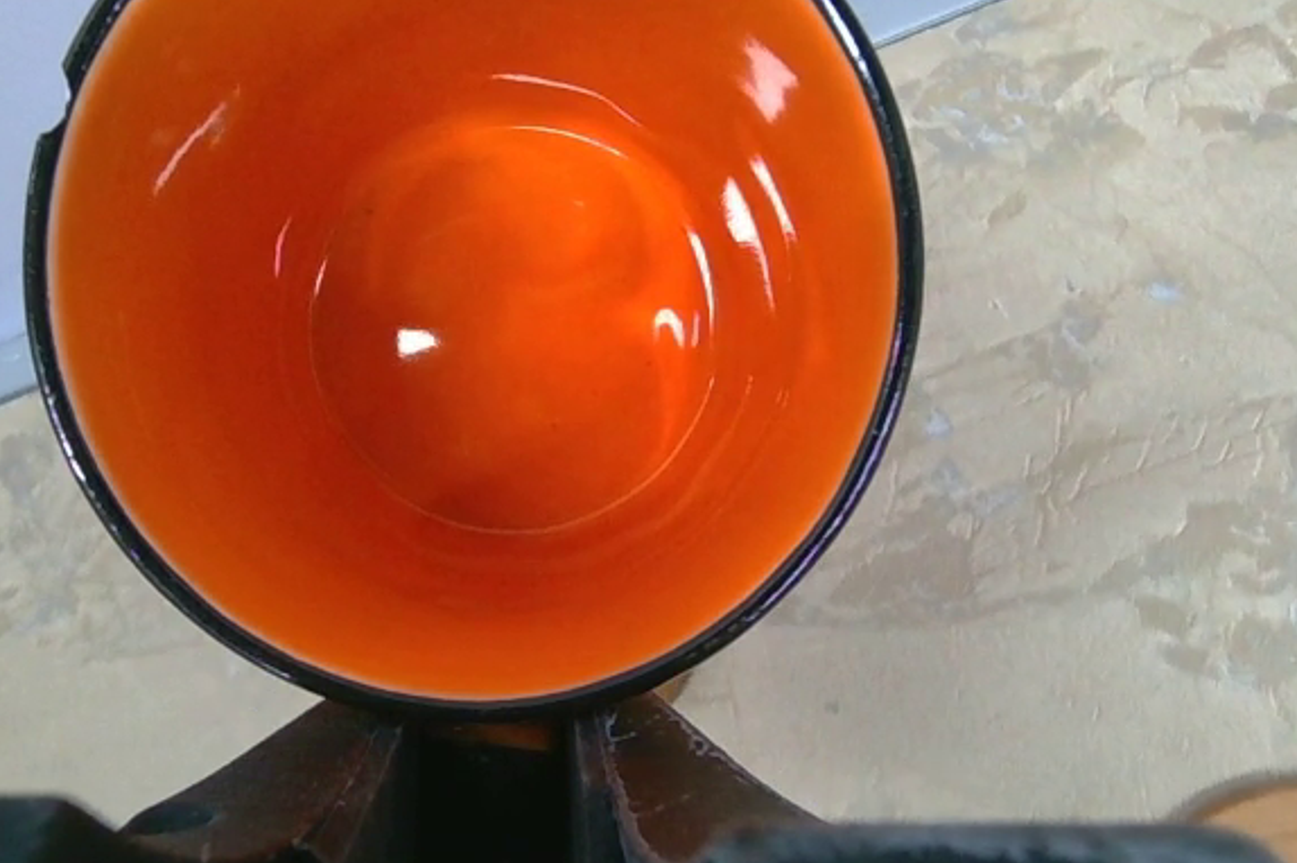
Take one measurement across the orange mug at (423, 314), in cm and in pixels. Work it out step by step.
Actual size ≈ 8.6 cm
Edges: (28, 314), (916, 314)
Size in the image = 916 - 28 = 888 px
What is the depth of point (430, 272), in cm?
13.8
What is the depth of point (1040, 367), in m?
0.28
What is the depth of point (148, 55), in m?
0.10
